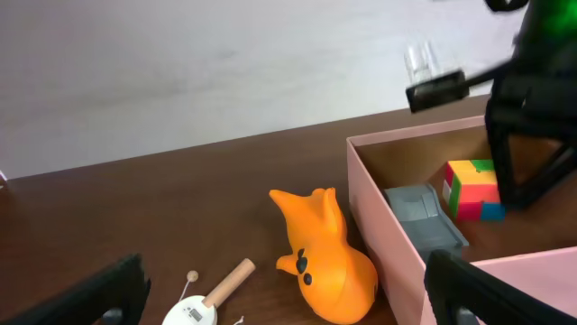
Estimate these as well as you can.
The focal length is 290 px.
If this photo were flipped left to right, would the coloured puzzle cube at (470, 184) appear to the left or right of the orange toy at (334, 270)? left
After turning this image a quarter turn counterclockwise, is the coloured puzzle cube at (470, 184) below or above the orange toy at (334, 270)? above
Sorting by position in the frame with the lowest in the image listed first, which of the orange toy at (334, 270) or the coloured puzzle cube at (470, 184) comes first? the orange toy
